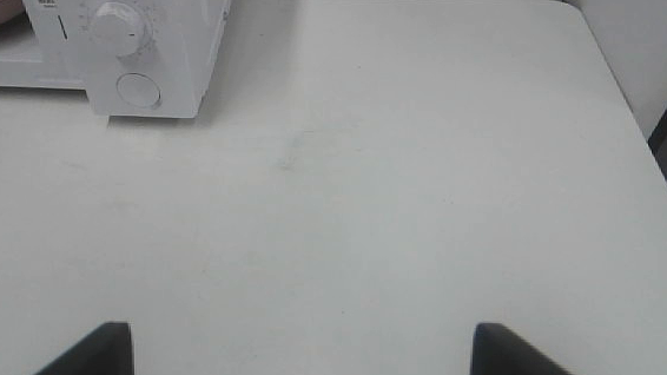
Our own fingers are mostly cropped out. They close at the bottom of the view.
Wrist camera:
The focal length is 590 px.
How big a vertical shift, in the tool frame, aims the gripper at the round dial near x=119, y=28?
up by 1.6 inches
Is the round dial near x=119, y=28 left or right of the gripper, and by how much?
left by 5.1 inches
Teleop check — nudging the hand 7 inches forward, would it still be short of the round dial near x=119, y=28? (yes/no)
yes
